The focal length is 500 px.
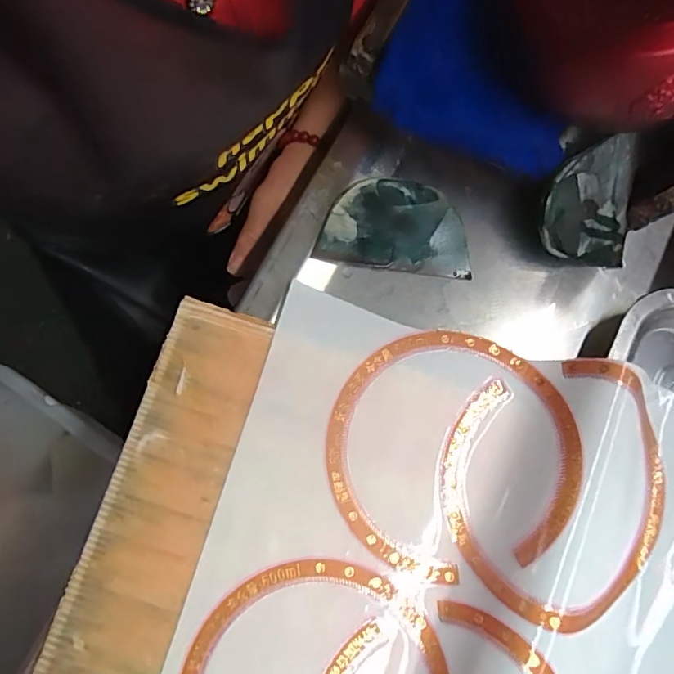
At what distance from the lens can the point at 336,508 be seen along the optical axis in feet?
0.92

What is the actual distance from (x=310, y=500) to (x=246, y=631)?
0.248ft

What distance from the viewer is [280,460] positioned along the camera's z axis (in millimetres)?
287

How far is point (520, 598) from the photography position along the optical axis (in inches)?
10.08

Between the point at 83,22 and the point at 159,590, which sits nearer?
the point at 83,22

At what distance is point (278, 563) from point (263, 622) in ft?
0.11

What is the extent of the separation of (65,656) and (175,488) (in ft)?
0.32

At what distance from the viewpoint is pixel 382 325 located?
0.995 feet

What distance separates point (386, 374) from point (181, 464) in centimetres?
12.8

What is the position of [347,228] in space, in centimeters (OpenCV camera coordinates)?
(0.6, -6.8, 31.4)

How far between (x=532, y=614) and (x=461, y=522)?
5.4cm

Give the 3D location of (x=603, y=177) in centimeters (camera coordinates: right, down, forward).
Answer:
(15.3, -9.2, 29.0)

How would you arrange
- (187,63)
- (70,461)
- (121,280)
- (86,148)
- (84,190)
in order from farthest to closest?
(70,461), (121,280), (84,190), (86,148), (187,63)

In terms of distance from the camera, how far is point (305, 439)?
28.9cm

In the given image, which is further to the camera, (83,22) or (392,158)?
(392,158)

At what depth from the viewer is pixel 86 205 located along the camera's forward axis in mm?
273

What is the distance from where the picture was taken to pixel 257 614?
0.894ft

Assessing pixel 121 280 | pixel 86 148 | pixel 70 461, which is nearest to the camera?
pixel 86 148

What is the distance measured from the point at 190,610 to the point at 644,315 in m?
0.30

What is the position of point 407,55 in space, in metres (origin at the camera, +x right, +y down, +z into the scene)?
(0.041, -0.164, 0.293)

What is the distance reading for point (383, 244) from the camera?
31.5 centimetres

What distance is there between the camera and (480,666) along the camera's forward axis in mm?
253

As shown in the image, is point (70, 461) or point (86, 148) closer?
point (86, 148)
